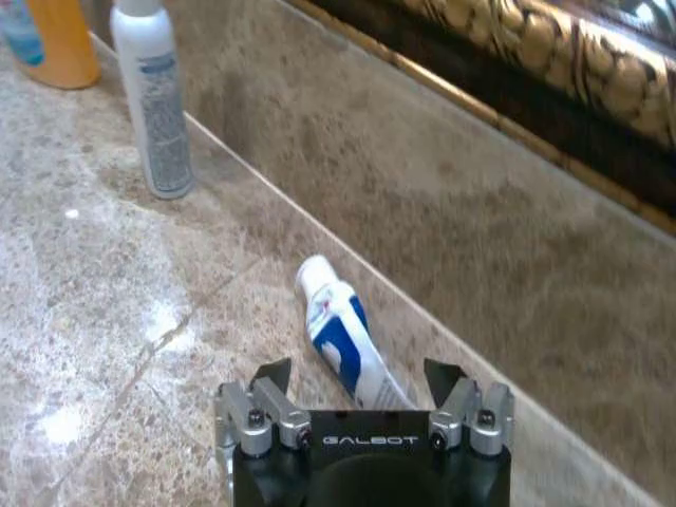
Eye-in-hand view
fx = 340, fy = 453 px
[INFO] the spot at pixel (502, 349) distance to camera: 24 cm.
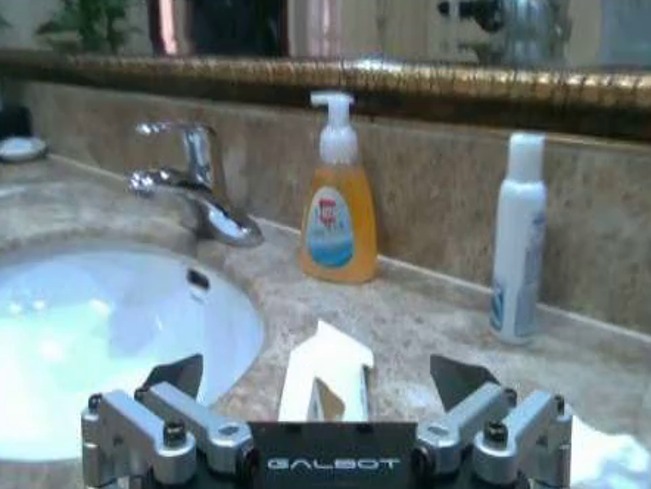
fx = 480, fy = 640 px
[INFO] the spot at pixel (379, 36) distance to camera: 249 cm.
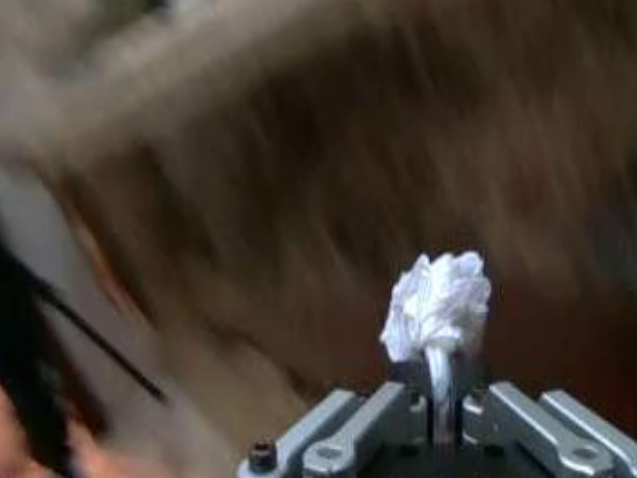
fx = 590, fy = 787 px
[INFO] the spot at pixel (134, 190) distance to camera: 64 cm.
